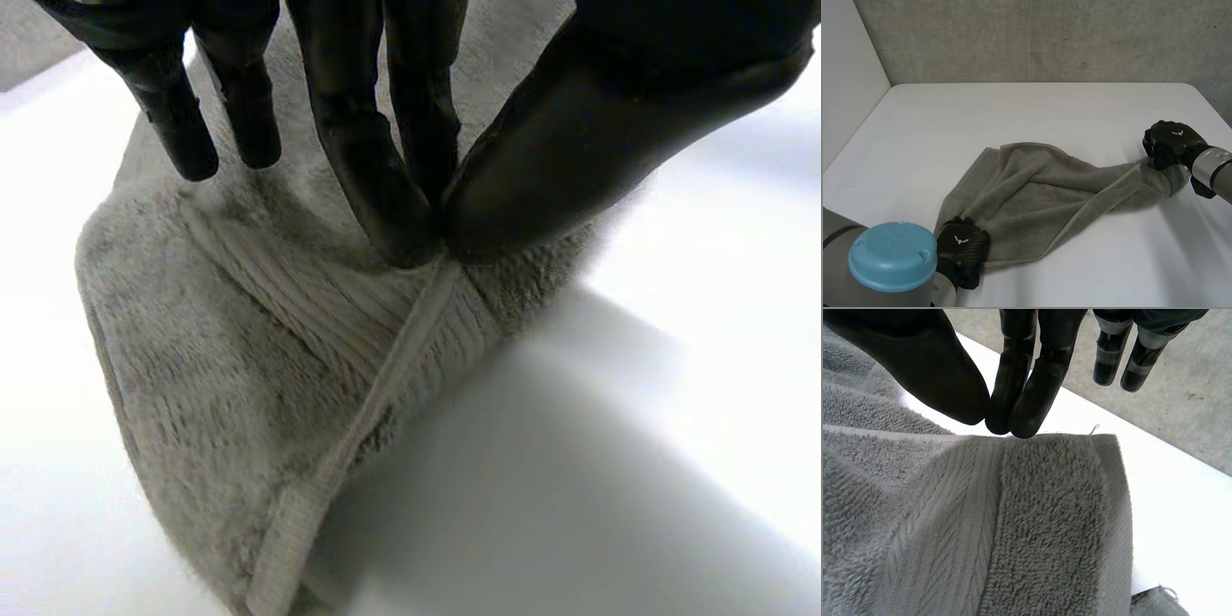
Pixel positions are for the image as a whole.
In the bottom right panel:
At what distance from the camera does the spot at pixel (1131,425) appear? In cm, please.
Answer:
57.6 cm
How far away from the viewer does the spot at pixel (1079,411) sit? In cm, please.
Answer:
54.6 cm
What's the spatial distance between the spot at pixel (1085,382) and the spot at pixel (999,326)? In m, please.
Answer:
0.280 m
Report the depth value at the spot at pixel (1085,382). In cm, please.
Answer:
61.0 cm
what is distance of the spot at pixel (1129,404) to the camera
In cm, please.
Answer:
57.8 cm
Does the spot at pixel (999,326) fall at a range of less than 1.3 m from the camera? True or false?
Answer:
True
